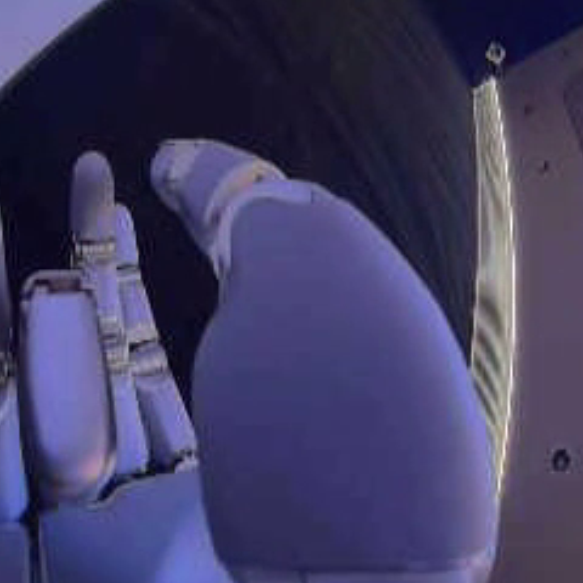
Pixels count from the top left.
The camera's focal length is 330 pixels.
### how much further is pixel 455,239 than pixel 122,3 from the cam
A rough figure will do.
5 ft

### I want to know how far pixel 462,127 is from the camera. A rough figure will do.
7 ft

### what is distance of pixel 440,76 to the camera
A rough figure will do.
6 ft

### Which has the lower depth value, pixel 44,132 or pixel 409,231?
pixel 44,132

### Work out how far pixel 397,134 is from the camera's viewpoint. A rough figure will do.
4 ft

